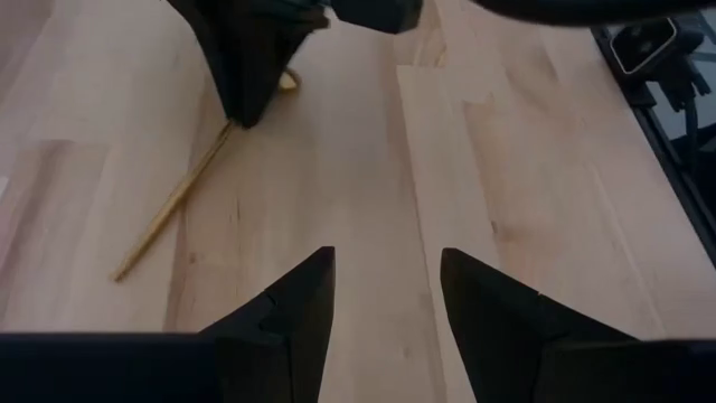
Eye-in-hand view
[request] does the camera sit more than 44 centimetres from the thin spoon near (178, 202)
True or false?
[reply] false
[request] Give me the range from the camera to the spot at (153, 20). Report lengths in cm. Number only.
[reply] 26.8
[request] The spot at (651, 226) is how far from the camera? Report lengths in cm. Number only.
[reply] 24.6
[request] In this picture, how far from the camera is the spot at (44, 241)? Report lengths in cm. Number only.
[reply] 18.5
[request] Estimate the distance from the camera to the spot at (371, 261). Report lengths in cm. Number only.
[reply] 20.6
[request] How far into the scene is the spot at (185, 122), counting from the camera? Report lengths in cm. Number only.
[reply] 23.0
